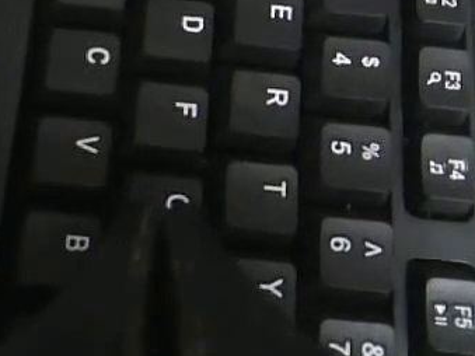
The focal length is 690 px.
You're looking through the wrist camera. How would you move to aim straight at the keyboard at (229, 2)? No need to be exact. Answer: 2 centimeters right, then 4 centimeters up
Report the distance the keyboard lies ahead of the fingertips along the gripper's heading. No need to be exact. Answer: 4 centimeters
